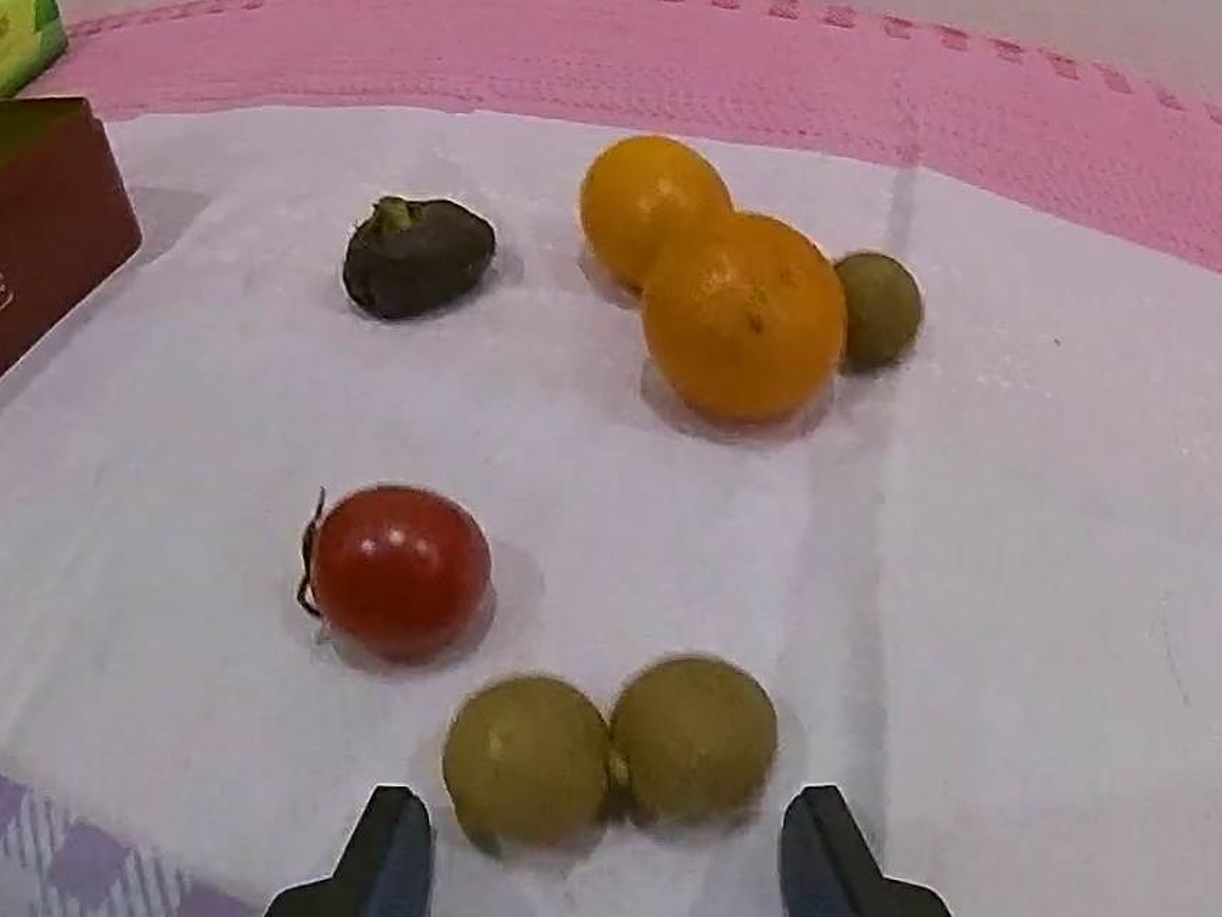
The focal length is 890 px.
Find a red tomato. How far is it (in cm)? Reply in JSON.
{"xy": [400, 571], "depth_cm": 13.2}
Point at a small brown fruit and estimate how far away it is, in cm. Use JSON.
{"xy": [877, 306], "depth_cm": 17.2}
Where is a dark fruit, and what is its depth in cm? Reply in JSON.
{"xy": [418, 256], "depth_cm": 18.9}
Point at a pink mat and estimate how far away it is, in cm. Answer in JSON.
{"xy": [895, 83], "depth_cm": 28.0}
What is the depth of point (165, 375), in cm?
19.3
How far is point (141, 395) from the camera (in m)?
0.19
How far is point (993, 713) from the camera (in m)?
0.14
